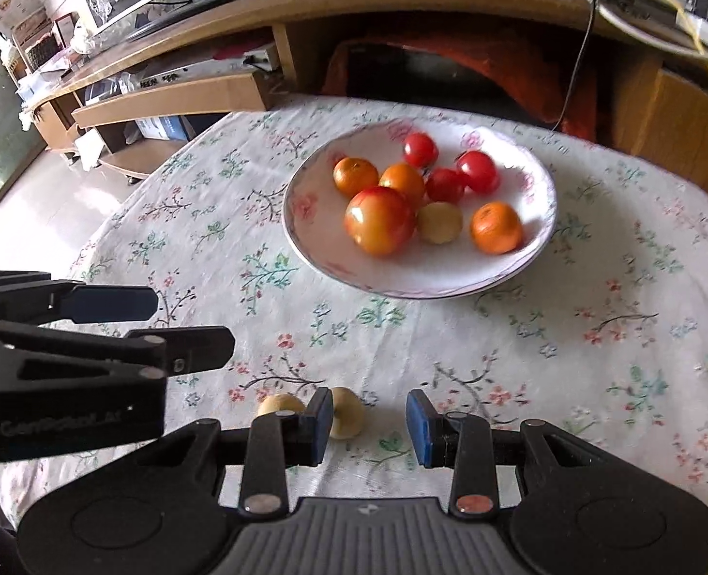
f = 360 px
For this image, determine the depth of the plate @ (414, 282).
About 21.5 cm

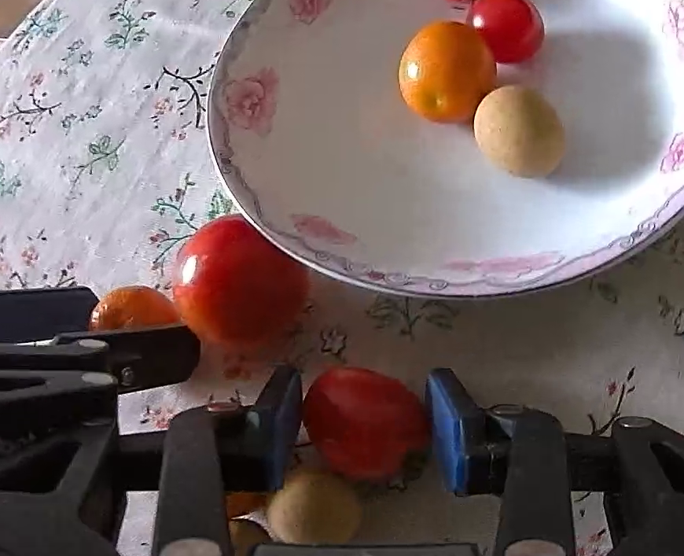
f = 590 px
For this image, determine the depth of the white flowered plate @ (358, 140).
About 20.7 cm

